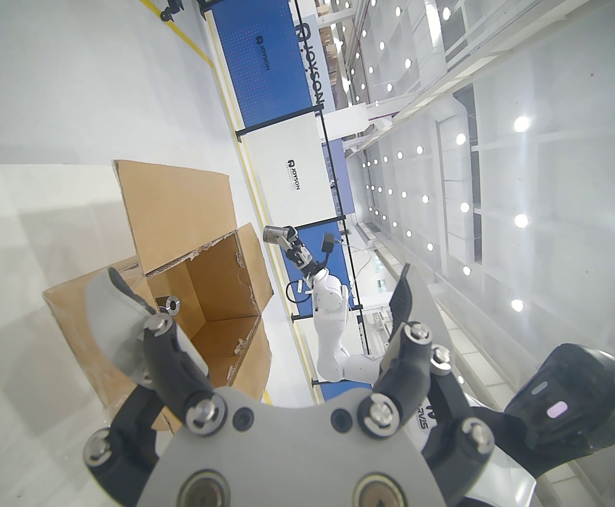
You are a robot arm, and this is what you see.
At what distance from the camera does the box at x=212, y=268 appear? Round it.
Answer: ~22 in
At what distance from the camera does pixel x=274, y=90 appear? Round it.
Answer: ~108 in
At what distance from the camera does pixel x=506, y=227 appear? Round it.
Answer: ~169 in
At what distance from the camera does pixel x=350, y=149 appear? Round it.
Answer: ~286 in
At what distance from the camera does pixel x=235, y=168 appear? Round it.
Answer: ~108 in
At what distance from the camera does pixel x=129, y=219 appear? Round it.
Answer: ~9 in
